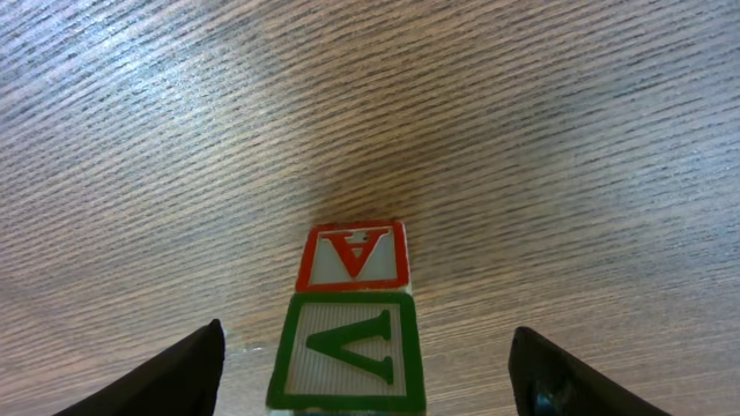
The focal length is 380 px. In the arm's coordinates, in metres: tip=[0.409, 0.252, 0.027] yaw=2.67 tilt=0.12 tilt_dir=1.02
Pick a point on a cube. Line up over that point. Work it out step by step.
Cube: at (353, 257)
Going straight down, the gripper lands at: (367, 253)
Offset right in the picture ≈ -0.003 m
Offset up in the picture ≈ 0.015 m
Picture right, in the arm's axes = (cos(yaw), sin(yaw)) = (cos(2.67), sin(2.67)) = (-0.891, 0.454)
Picture up, in the arm's axes = (-sin(yaw), cos(yaw)) = (-0.454, -0.891)
Move = offset right × picture right + offset up × picture up = -0.003 × (-0.891, 0.454) + 0.015 × (-0.454, -0.891) = (-0.004, -0.015) m
Target = tip + move = (0.409, 0.252) + (-0.004, -0.015) = (0.405, 0.237) m
Distance to move = √((-0.004)² + (-0.015)²) = 0.016 m
Already lined up (within 0.02 m)? 0.016 < 0.02, so yes
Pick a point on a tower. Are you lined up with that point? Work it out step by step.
Tower: at (347, 303)
Going straight down, the gripper lands at: (367, 253)
Offset right in the picture ≈ -0.004 m
Offset up in the picture ≈ 0.015 m (measured parallel to the ground, though from here the point appears below the landing spot)
Picture right, in the arm's axes = (cos(yaw), sin(yaw)) = (cos(2.67), sin(2.67)) = (-0.891, 0.454)
Picture up, in the arm's axes = (-sin(yaw), cos(yaw)) = (-0.454, -0.891)
Move = offset right × picture right + offset up × picture up = -0.004 × (-0.891, 0.454) + 0.015 × (-0.454, -0.891) = (-0.003, -0.015) m
Target = tip + move = (0.409, 0.252) + (-0.003, -0.015) = (0.406, 0.237) m
Distance to move = √((-0.003)² + (-0.015)²) = 0.015 m
Lined up (within 0.02 m)? 0.015 < 0.02, so yes
